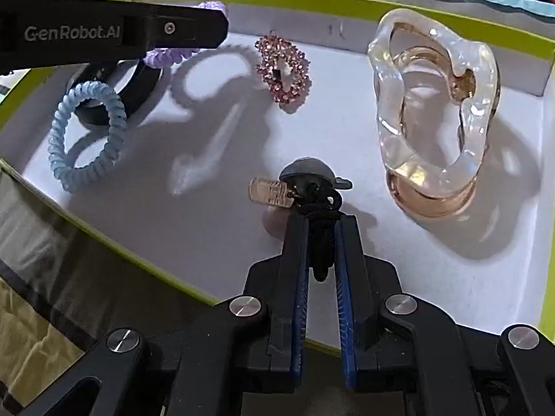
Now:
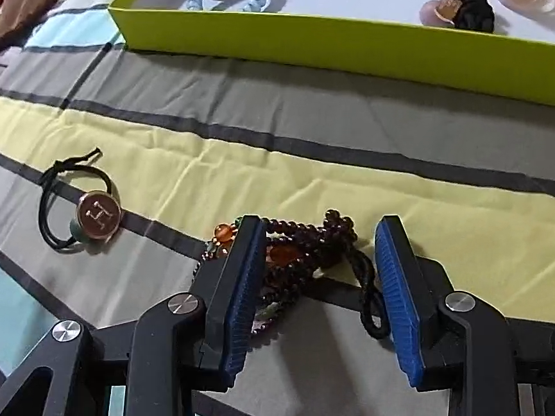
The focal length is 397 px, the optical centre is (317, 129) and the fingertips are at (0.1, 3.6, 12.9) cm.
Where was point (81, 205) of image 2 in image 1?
out of view
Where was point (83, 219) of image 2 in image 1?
out of view
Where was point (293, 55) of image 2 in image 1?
[124, 253]
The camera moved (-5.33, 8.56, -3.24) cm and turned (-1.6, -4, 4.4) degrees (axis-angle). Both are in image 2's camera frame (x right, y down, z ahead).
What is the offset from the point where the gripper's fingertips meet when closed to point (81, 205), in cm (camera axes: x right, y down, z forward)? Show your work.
Same point in image 1: out of view, so can't triangulate
Depth by eye ≈ 14.2 cm
Right of the camera ≈ -9.8 cm
Down from the camera ≈ 3.2 cm
Offset = (right, down, depth) - fingertips = (-9.8, 3.2, 14.2) - (0.1, 3.6, 12.9) = (-9.9, -0.4, 1.3) cm
If I closed now, would that point be between the fingertips? no
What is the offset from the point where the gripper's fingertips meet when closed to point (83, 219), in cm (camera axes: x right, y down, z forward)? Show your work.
Same point in image 1: out of view, so can't triangulate
Depth by eye ≈ 14.1 cm
Right of the camera ≈ -9.7 cm
Down from the camera ≈ 3.7 cm
Offset = (right, down, depth) - fingertips = (-9.7, 3.7, 14.1) - (0.1, 3.6, 12.9) = (-9.8, 0.1, 1.2) cm
If I closed now, would that point be between the fingertips? no
